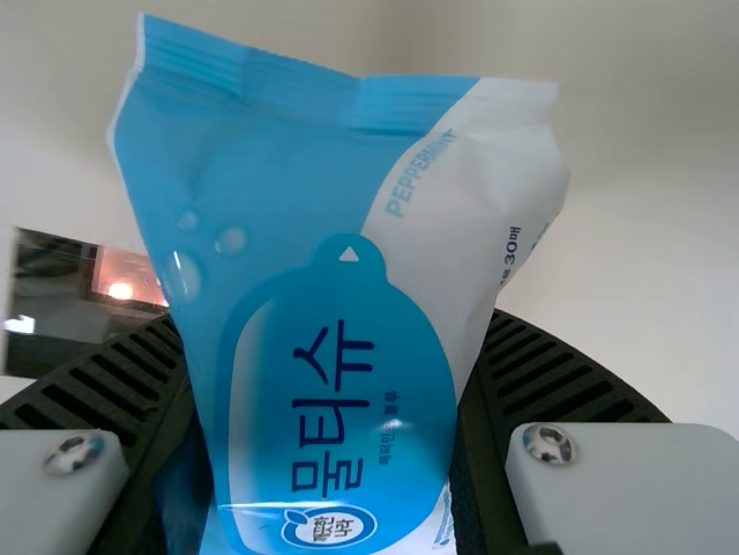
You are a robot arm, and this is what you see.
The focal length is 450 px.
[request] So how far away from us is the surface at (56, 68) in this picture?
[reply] 13.9 cm
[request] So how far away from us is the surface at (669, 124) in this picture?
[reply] 18.4 cm
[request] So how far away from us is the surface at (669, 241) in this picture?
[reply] 20.6 cm
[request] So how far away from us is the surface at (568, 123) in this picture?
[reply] 17.5 cm
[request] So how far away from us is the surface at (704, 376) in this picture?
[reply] 24.3 cm
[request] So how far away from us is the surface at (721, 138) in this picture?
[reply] 19.0 cm
